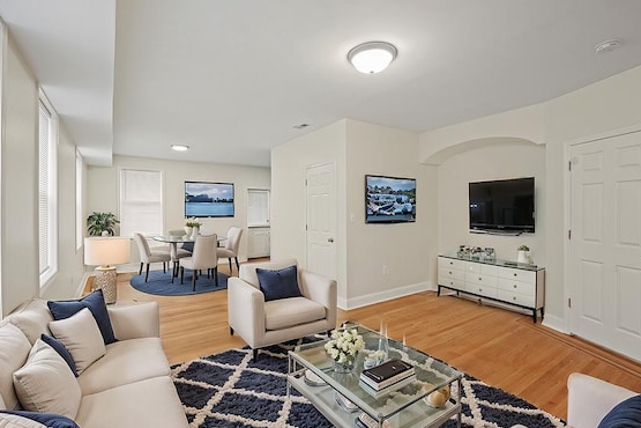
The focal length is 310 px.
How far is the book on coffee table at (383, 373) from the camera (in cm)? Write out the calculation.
Edges: (365, 383), (412, 365)
True size ≈ 28.5 cm
Size in the image = √((412 − 365)² + (383 − 365)²) = 50 px
Distance = focal length × true size / size in the image = 310 × 28.5 / 50 = 176.7 cm
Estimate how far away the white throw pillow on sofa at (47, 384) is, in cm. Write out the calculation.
Edges: (40, 338), (40, 412)
True size ≈ 29.2 cm
Size in the image = 412 − 338 = 74 px
Distance = focal length × true size / size in the image = 310 × 29.2 / 74 = 122.3 cm
